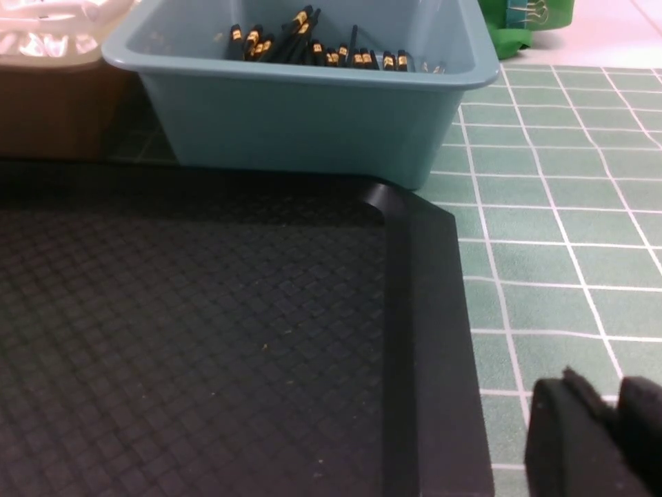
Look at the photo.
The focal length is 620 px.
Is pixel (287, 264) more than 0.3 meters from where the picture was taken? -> yes
